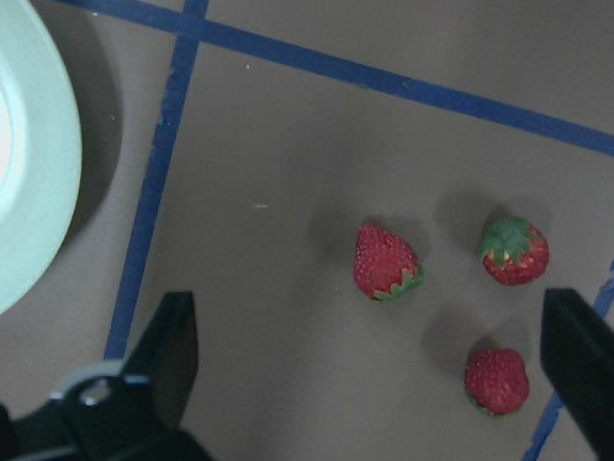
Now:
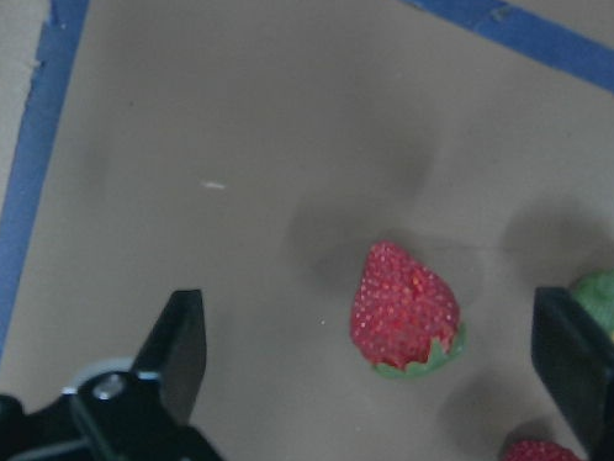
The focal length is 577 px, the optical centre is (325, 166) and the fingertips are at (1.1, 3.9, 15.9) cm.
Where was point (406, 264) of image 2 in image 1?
[381, 233]
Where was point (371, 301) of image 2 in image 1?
[364, 256]
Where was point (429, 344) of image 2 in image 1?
[401, 273]
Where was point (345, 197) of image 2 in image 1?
[339, 200]
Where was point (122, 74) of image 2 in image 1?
[202, 146]
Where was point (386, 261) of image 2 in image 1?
[369, 234]
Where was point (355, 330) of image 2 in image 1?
[357, 276]
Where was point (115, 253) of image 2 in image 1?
[200, 258]
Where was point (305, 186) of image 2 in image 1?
[315, 197]
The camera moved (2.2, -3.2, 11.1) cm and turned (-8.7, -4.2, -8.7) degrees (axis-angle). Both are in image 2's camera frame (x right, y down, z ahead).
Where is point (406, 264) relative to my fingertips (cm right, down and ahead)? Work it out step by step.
Match in image 1: (381, 233)
Lens distortion: small
Without the rotation = (381, 233) rotated by (8.7, 4.2, 8.7) degrees = (419, 157)
Parallax in y = 157 - 264 = -107 px
Pixels from centre = 157 - 166 = -9 px
Depth = (focal length · move down - pixels from centre · move ahead) / parallax = (577 · (-3.2) - (-9) · 11.1) / (-107) = (-1846.4 - (-99.9)) / (-107) = -1746.5 / (-107) = 16.3 cm
Right of the camera = (x - centre x) · depth / focal length = (406 - 325) · 16.3 / 577 = 2.3 cm
Down from the camera = (y - centre y) · depth / focal length = (264 - 166) · 16.3 / 577 = 2.8 cm
From the fingertips = (right, down, depth) - fingertips = (2.3, 2.8, 16.3) - (1.1, 3.9, 15.9) = (1.2, -1.1, 0.4) cm
Between the fingers? maybe
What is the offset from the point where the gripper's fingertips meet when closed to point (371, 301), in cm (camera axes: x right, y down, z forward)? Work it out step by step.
Match in image 1: (364, 256)
Lens distortion: small
Without the rotation = (364, 256) rotated by (8.7, 4.2, 8.7) degrees = (399, 176)
Parallax in y = 176 - 301 = -125 px
Pixels from centre = 176 - 166 = 10 px
Depth = (focal length · move down - pixels from centre · move ahead) / parallax = (577 · (-3.2) - 10 · 11.1) / (-125) = (-1846.4 - 111) / (-125) = -1957.4 / (-125) = 15.7 cm
Right of the camera = (x - centre x) · depth / focal length = (371 - 325) · 15.7 / 577 = 1.3 cm
Down from the camera = (y - centre y) · depth / focal length = (301 - 166) · 15.7 / 577 = 3.7 cm
From the fingertips = (right, down, depth) - fingertips = (1.3, 3.7, 15.7) - (1.1, 3.9, 15.9) = (0.2, -0.2, -0.2) cm
Between the fingers? yes
